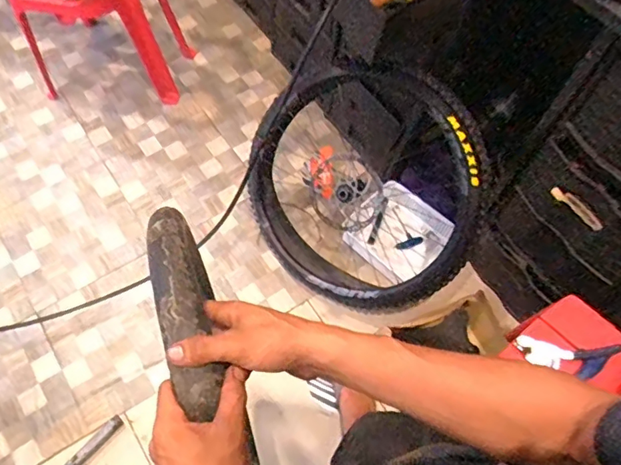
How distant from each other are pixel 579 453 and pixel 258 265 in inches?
48.36

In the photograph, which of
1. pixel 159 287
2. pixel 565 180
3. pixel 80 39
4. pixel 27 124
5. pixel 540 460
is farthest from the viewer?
pixel 80 39

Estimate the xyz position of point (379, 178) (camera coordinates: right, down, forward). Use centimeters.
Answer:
(21.0, -16.9, 166.1)

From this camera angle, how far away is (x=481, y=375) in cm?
44.4

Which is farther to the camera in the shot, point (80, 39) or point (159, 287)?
point (80, 39)

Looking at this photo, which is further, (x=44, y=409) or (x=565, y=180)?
(x=44, y=409)

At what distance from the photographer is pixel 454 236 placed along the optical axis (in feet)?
4.342

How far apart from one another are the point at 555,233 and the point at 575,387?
0.854 m

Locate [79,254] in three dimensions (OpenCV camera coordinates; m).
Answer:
(-0.723, 0.070, 1.562)

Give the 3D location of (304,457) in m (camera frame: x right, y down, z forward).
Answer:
(-0.019, 0.581, 1.338)

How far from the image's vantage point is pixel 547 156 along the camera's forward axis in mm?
1126

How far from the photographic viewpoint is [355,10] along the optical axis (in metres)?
1.149

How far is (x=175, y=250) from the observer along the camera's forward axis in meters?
0.519

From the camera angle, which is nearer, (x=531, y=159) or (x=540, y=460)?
(x=540, y=460)

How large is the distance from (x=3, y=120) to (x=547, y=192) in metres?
1.733

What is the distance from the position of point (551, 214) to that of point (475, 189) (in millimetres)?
166

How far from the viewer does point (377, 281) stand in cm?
150.8

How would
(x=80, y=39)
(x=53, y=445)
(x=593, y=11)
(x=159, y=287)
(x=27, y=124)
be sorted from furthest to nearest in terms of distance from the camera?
(x=80, y=39) → (x=27, y=124) → (x=53, y=445) → (x=593, y=11) → (x=159, y=287)

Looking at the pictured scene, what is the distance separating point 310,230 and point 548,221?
66.9cm

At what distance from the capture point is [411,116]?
1.378 meters

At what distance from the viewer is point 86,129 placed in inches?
70.00

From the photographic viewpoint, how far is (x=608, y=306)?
122.6 cm

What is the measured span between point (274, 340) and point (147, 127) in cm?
151.7
